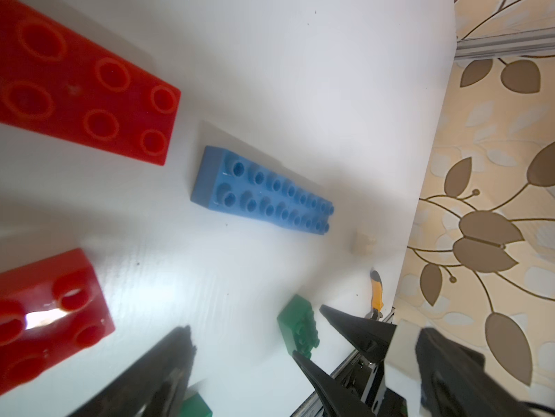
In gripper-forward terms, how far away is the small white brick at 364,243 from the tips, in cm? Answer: 21
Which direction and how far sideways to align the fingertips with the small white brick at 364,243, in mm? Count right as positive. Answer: 84
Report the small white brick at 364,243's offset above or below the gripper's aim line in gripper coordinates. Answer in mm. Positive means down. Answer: 105
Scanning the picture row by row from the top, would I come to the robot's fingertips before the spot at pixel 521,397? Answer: yes
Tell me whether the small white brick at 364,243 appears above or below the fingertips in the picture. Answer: above
